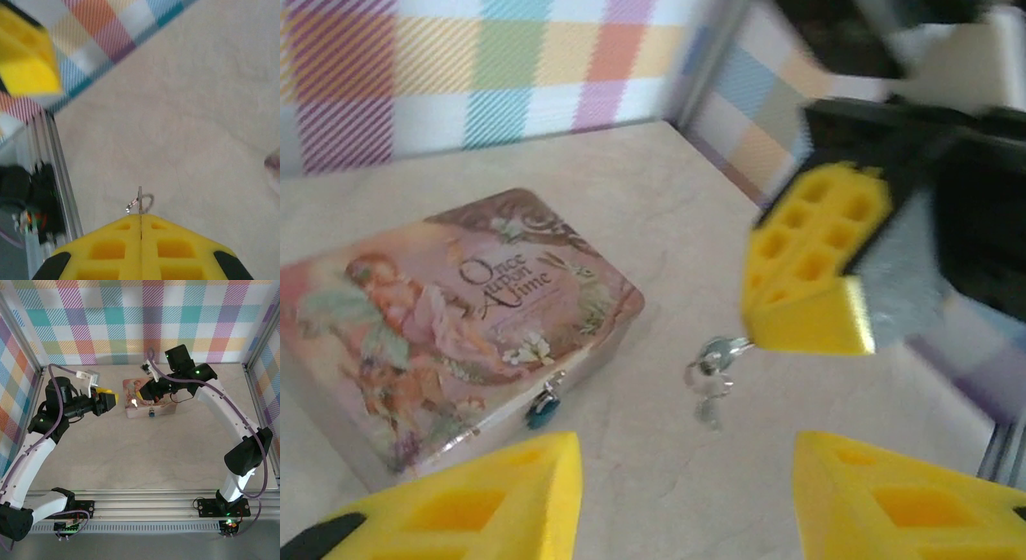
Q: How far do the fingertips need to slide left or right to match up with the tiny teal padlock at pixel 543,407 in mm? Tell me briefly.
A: 111mm to the left, approximately.
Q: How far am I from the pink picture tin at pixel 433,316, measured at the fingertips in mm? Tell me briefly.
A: Roughly 334mm.
